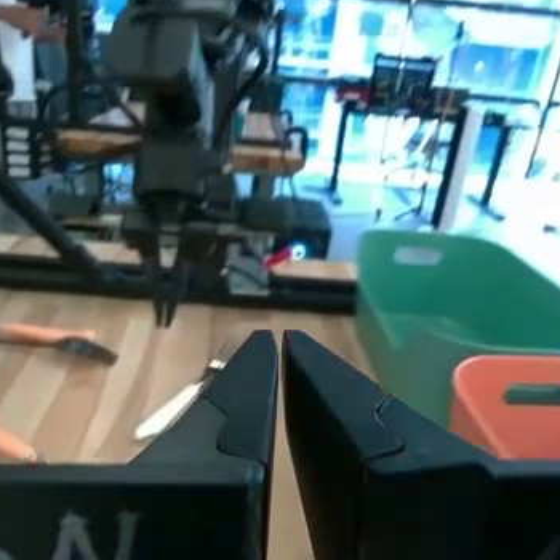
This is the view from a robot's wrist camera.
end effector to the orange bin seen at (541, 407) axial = 24.4 centimetres
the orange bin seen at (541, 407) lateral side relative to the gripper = right
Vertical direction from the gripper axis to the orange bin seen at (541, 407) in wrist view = down
